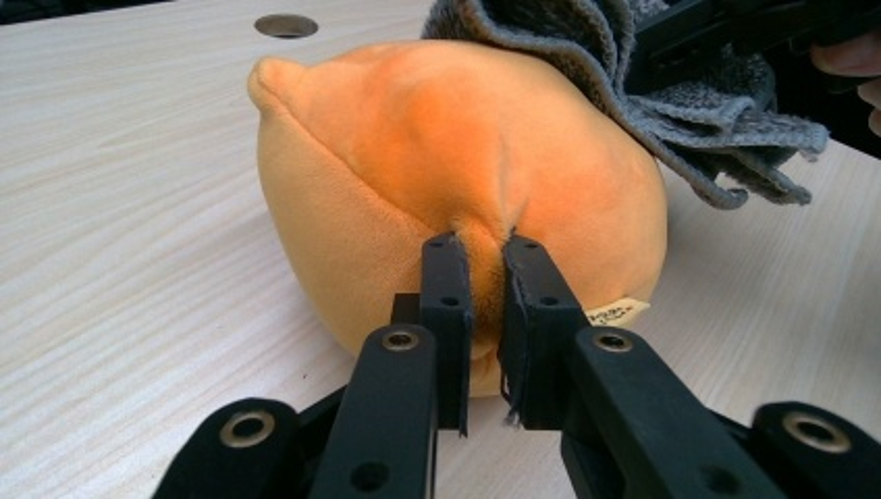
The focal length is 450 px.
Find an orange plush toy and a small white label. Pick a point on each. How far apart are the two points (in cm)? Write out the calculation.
Orange plush toy: at (433, 138), depth ≈ 9.6 cm
Small white label: at (620, 312), depth ≈ 11.4 cm
Gap across the image ≈ 6.2 cm
Depth gap = 11.4 − 9.6 = 1.8 cm
Straight-line distance = √(gap across the image² + depth gap²) = √(6.2² + 1.8²) = 6.5 cm
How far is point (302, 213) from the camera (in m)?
0.113
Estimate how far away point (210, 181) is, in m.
0.228
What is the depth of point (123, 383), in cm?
15.4
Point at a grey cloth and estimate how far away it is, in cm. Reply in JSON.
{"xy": [705, 123], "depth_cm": 14.7}
